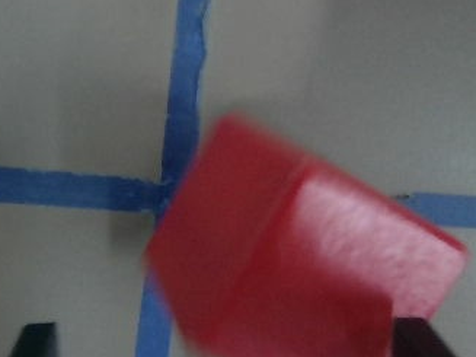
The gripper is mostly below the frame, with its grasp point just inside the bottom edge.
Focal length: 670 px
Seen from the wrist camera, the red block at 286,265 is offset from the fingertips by 0.5 in to the right.
